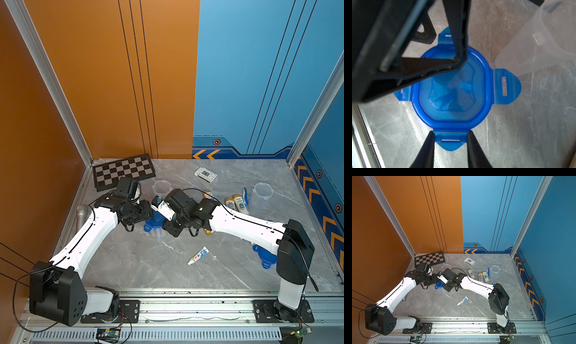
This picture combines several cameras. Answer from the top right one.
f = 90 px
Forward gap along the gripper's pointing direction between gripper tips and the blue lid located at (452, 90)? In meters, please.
0.016 meters
